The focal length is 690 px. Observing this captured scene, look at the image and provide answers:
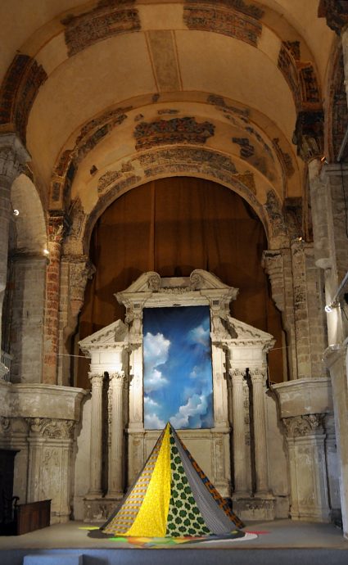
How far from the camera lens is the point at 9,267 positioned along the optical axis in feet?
46.3

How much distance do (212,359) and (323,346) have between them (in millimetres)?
2385

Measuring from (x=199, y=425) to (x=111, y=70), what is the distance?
7361mm

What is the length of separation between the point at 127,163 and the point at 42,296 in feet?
13.3

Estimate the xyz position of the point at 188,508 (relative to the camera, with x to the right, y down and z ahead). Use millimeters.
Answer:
(216, 3325, 10094)

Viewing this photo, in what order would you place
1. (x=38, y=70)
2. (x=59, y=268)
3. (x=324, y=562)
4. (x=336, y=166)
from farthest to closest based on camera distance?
(x=59, y=268)
(x=38, y=70)
(x=336, y=166)
(x=324, y=562)

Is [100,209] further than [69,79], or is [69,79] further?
[100,209]

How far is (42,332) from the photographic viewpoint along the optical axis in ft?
45.5

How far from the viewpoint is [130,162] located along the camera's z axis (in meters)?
16.1

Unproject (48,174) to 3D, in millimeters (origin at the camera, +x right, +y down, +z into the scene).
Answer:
(-2616, -2249, 14352)

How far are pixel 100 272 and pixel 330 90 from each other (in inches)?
292

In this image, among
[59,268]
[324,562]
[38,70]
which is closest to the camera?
[324,562]

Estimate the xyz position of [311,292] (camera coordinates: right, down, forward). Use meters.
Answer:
(2.81, 0.21, 14.02)

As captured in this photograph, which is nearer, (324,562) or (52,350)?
(324,562)

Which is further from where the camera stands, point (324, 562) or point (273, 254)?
point (273, 254)

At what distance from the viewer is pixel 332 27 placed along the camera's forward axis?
27.2 feet

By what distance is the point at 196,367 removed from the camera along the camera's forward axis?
14.6m

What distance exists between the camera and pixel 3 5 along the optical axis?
36.6 ft

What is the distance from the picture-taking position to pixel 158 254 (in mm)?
15859

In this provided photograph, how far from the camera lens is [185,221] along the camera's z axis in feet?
52.5

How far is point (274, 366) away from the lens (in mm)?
14797

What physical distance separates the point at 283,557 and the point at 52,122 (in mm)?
9281

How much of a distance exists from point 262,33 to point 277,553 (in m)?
8.27
